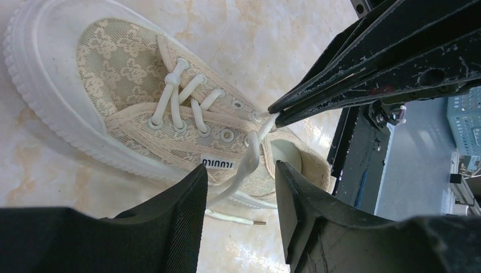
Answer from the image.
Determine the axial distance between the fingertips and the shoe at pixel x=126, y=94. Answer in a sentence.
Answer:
The forward distance from the fingertips along the gripper's pointing direction to the shoe is 3.8 centimeters.
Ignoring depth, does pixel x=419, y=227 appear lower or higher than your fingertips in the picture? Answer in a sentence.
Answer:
Pixel x=419, y=227 is lower in the picture.
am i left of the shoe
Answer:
no
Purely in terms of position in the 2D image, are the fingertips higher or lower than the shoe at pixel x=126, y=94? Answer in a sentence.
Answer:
In the 2D image, the fingertips appear lower than the shoe at pixel x=126, y=94.
